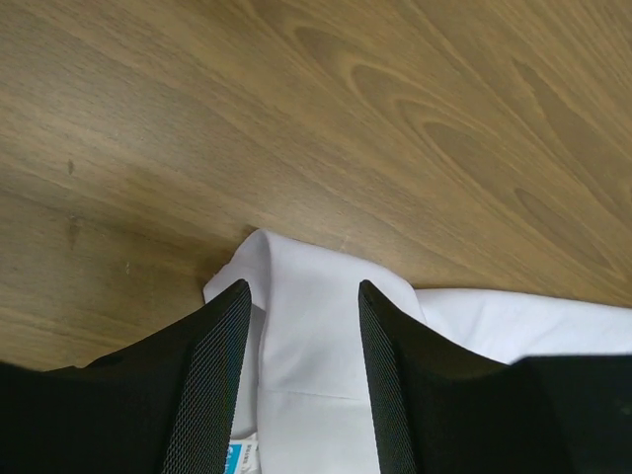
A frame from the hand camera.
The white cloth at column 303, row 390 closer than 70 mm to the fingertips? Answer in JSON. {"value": false}
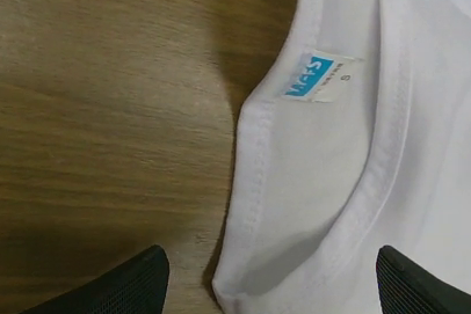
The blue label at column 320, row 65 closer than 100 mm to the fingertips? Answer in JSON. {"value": true}
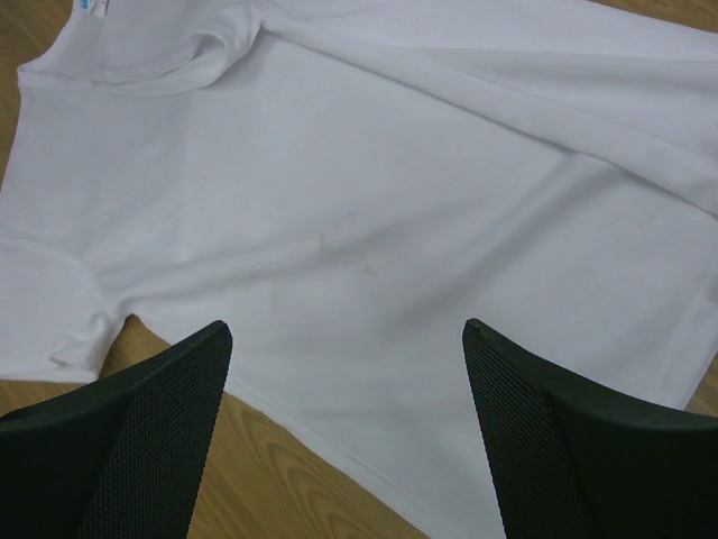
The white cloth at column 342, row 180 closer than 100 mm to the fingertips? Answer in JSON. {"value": false}
